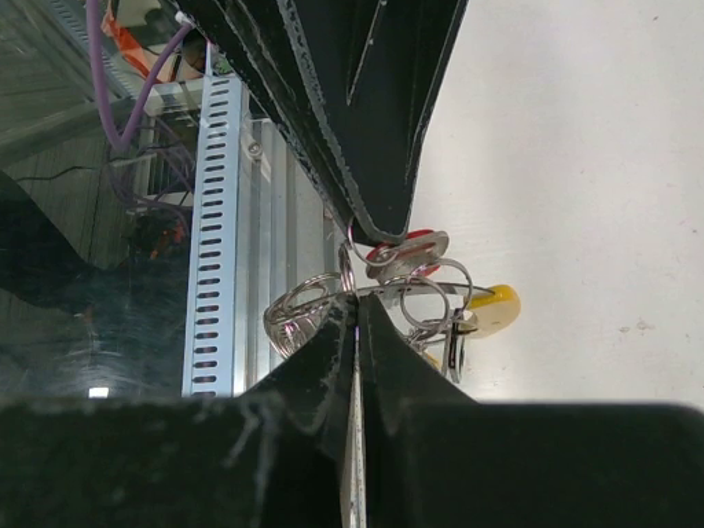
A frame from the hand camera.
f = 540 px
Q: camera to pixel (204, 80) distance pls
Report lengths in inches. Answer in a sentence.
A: Pixel (204, 80) lies at roughly 19.3 in from the camera.
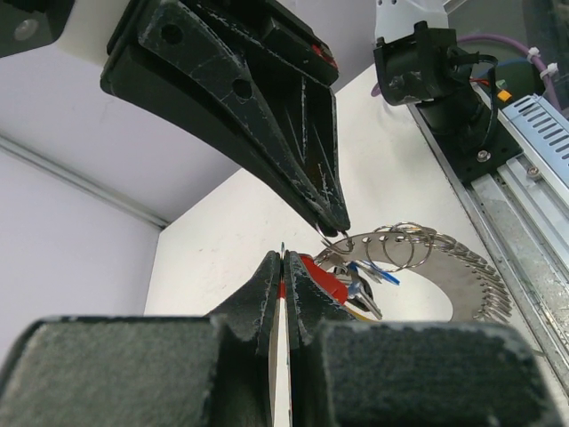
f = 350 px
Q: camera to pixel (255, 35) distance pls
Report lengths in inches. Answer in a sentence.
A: Pixel (255, 35) lies at roughly 6.2 in from the camera.
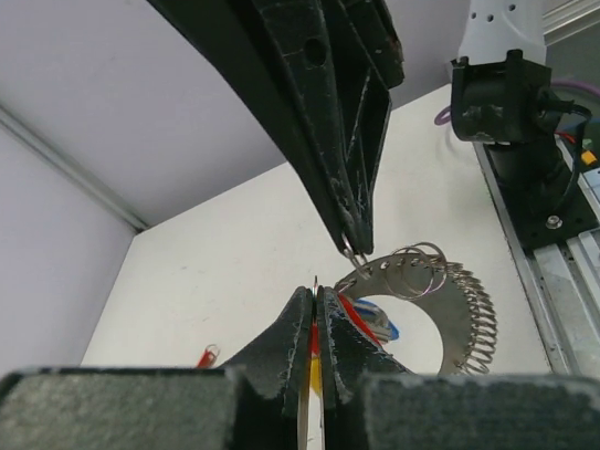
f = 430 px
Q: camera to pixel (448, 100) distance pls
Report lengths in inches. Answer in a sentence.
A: Pixel (448, 100) lies at roughly 25.0 in from the camera.
